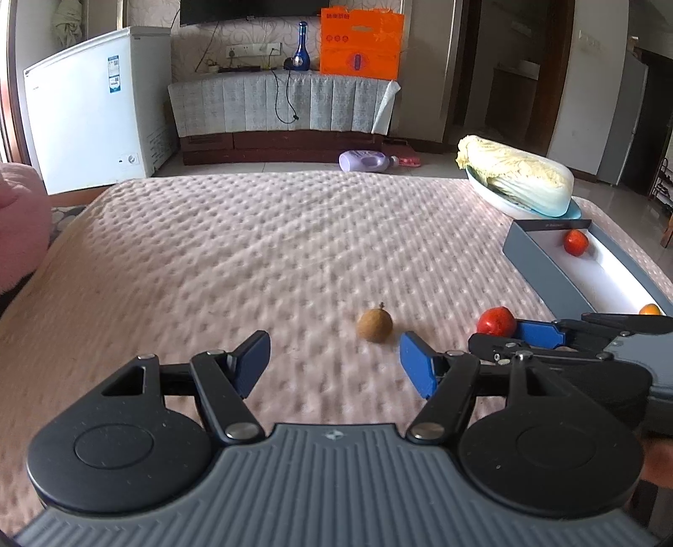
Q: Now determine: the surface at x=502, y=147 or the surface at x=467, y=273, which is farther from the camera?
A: surface at x=502, y=147
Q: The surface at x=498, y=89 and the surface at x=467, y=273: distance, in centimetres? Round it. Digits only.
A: 346
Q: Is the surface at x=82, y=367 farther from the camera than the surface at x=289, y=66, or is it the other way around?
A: surface at x=289, y=66
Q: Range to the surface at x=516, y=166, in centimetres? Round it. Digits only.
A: 39
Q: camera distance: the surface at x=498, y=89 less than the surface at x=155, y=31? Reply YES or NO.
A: NO
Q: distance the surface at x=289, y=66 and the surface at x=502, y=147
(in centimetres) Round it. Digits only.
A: 164
